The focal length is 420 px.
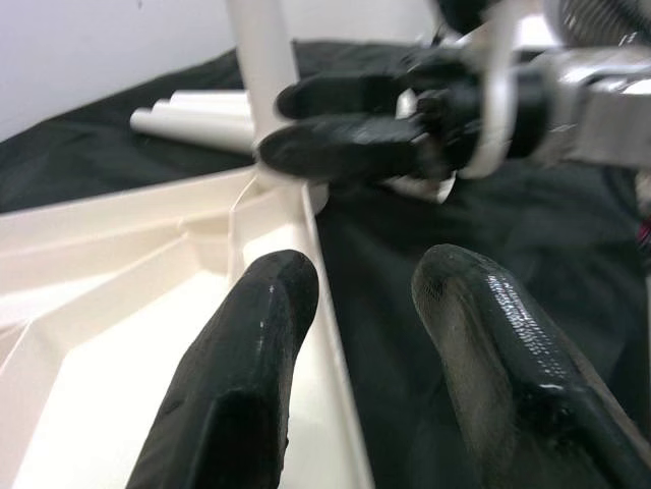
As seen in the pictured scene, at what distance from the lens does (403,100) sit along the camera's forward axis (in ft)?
0.783

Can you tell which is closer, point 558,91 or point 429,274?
point 429,274

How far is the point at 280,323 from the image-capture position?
0.069m

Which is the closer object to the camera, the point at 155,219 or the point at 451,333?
the point at 451,333

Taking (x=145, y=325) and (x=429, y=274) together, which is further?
(x=145, y=325)

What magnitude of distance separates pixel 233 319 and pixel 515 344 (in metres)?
0.044

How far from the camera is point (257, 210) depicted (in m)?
0.278

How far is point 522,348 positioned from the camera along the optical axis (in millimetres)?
60

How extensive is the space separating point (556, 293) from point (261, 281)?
0.228 m

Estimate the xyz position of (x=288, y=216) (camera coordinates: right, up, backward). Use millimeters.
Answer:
(-27, 17, -286)

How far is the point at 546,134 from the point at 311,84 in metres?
0.128

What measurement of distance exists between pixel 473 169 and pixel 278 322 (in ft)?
0.537

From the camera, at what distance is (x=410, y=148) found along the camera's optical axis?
0.609 feet

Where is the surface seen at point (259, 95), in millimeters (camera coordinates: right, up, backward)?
(-42, 91, -256)

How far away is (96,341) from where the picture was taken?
0.239 metres

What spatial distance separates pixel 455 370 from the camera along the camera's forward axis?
7.7 cm

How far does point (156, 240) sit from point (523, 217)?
25.6 cm

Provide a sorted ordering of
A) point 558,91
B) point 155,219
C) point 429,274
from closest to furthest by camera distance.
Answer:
point 429,274 < point 558,91 < point 155,219

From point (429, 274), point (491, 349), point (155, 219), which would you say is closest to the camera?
point (491, 349)

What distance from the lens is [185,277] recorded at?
267 millimetres

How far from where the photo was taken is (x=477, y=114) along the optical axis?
0.631 ft

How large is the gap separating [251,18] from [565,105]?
0.171m

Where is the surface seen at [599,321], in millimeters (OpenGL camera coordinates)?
(154, -45, -231)
